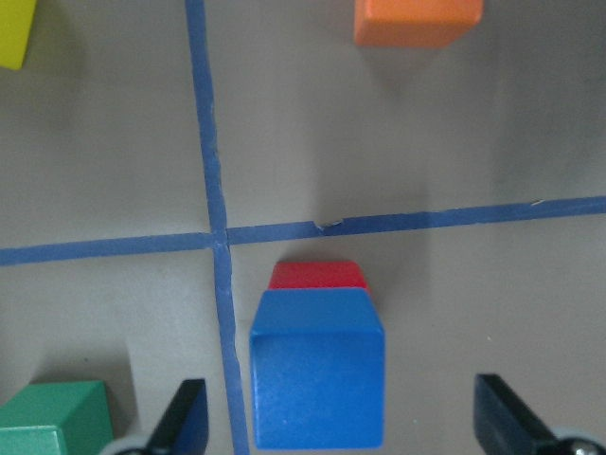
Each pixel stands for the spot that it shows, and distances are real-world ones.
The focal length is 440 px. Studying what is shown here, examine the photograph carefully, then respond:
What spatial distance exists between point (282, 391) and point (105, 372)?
0.156 meters

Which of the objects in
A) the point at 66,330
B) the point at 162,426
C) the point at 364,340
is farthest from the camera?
the point at 66,330

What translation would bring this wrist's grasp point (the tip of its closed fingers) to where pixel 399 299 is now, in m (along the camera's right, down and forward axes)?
(0.043, -0.016, 0.097)

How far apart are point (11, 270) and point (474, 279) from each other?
0.880 ft

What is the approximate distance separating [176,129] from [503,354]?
0.230m

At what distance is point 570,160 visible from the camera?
243 millimetres

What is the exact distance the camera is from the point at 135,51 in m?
0.233

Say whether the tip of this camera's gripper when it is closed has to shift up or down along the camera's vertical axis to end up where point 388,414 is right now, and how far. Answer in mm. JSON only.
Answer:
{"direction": "down", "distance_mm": 57}

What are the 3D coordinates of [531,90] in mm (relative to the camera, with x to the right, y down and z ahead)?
(122, -74, 237)

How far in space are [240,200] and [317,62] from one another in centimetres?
8.5

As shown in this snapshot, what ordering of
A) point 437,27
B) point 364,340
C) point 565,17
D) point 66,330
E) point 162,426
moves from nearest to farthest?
point 162,426, point 364,340, point 437,27, point 565,17, point 66,330

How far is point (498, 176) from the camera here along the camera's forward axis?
245 millimetres

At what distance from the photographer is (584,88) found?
9.31 inches

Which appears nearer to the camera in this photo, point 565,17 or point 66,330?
point 565,17

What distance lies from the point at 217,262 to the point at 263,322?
96mm

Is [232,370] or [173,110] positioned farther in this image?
[232,370]

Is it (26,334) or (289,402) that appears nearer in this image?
(289,402)

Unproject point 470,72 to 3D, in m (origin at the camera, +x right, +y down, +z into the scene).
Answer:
(0.088, -0.083, 0.235)

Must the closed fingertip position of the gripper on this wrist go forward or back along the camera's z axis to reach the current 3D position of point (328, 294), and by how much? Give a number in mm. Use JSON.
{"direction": "forward", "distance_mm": 36}

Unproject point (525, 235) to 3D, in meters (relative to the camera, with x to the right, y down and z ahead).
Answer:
(0.126, 0.005, 0.251)

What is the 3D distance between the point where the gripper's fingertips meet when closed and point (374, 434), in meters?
0.023

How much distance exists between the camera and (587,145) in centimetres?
24.2

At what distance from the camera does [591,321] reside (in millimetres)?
260

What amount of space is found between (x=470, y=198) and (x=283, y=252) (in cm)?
10.9

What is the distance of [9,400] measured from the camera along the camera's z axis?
249mm

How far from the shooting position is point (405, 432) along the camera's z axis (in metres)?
0.273

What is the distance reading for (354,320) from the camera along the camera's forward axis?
16.5 cm
